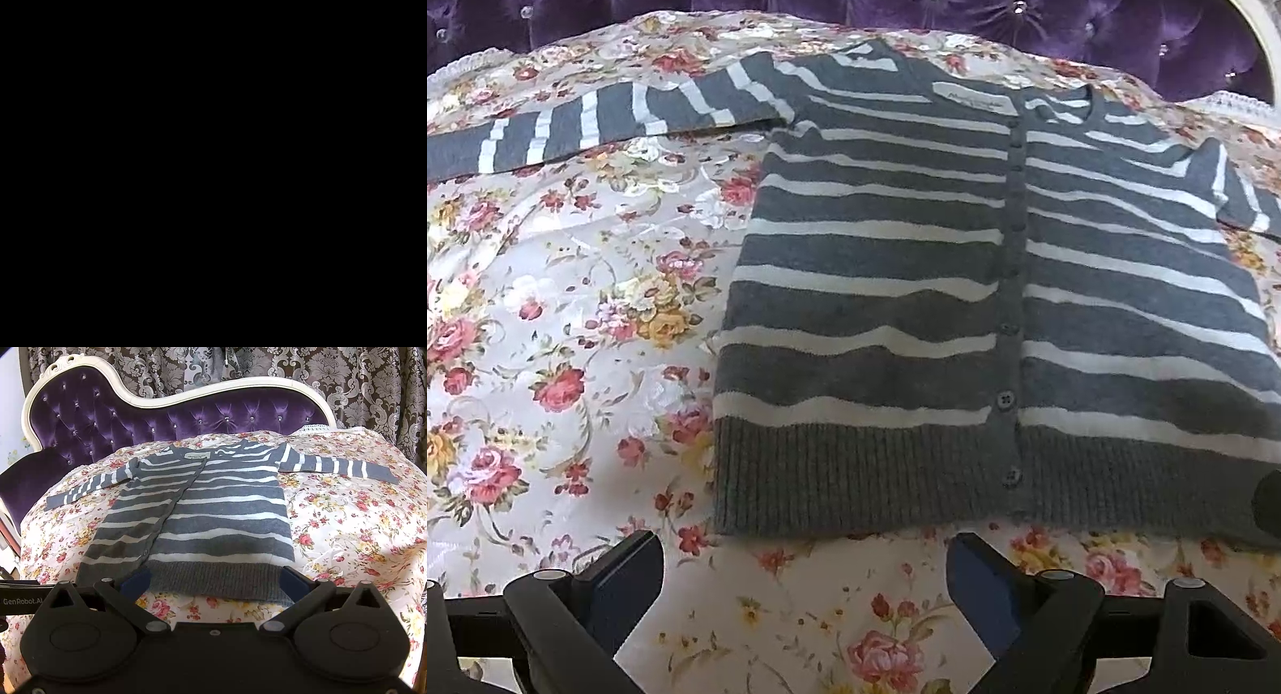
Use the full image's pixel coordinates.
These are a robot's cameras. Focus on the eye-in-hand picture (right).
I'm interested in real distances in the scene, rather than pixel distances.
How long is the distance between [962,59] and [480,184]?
418 millimetres

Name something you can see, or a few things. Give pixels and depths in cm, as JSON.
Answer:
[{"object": "ribbed hem", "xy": [870, 481], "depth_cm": 21.3}, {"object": "floral sheet", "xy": [489, 369], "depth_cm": 23.5}]

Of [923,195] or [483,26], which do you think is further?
[483,26]

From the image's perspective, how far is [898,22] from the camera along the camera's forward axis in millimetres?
598

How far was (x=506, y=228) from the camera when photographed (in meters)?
0.296

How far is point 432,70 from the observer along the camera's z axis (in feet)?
1.626

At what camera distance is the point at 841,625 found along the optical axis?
182mm

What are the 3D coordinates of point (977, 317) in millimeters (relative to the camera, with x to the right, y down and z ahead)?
(56, -14, 271)

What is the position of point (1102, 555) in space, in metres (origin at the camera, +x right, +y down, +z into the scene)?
(0.092, 0.074, 0.198)

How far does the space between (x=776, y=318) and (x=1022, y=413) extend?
0.368ft

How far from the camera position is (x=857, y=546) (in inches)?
7.88

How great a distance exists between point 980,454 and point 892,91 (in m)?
0.317

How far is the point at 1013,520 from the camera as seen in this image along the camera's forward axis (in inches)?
8.19

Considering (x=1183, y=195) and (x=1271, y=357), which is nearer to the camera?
(x=1271, y=357)

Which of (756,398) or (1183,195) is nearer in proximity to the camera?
(756,398)

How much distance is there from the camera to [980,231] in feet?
1.023

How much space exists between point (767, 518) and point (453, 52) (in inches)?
26.11

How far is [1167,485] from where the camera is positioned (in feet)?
0.712
